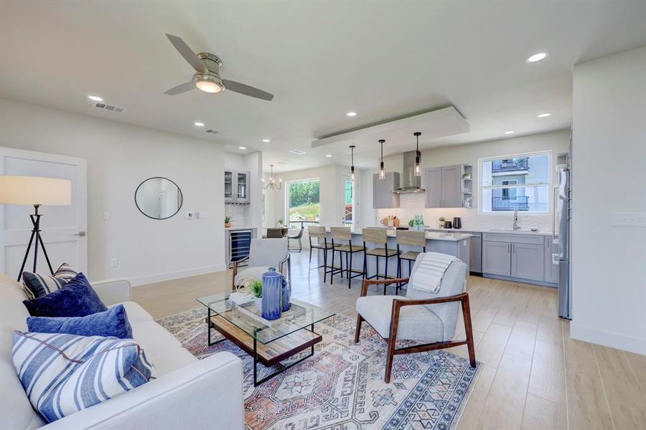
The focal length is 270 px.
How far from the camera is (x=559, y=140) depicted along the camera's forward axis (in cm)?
486

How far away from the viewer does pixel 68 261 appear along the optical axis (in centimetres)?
377

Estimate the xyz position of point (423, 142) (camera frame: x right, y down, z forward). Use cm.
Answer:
(207, -149, 560)

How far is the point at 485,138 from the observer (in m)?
5.34

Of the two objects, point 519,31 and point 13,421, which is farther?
point 519,31

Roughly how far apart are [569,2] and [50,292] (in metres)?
3.85

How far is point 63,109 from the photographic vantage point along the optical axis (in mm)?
3834

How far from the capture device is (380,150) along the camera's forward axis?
19.6 feet

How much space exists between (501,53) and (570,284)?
2673mm

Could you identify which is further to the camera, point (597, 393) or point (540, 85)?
point (540, 85)

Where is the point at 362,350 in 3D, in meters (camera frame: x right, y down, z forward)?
(0.35, 1.21, 2.41)

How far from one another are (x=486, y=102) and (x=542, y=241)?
257 cm

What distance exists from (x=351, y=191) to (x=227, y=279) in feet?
16.4

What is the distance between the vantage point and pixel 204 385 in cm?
106

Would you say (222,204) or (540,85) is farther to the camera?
(222,204)

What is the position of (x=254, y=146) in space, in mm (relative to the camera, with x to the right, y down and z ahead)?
(-1498, -1498, 5926)

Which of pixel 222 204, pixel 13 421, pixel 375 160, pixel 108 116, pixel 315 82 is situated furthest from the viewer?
pixel 375 160

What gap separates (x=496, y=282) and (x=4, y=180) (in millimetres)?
6457

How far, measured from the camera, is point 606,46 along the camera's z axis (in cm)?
237

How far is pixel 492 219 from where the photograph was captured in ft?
18.3

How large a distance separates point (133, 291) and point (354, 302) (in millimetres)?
3401

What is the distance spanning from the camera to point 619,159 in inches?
97.0

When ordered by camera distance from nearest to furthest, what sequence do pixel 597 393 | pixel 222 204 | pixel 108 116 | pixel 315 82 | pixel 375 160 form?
pixel 597 393, pixel 315 82, pixel 108 116, pixel 222 204, pixel 375 160
